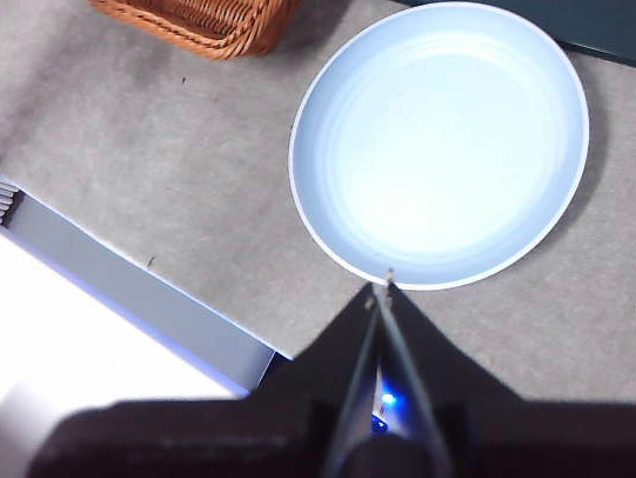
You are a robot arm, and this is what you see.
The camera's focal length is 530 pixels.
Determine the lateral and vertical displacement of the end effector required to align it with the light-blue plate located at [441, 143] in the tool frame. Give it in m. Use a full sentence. To line the gripper up with the light-blue plate located at [441, 143] in its own frame, it should move 0.043 m right and 0.029 m down.
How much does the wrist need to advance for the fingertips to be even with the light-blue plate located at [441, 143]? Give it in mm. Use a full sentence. The light-blue plate located at [441, 143] lies ahead of the gripper tips, along the gripper axis, by 253 mm.
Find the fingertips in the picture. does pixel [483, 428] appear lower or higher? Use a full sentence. In the picture, pixel [483, 428] appears lower than the fingertips.
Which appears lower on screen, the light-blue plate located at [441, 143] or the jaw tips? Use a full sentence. In the picture, the jaw tips appear lower than the light-blue plate located at [441, 143].
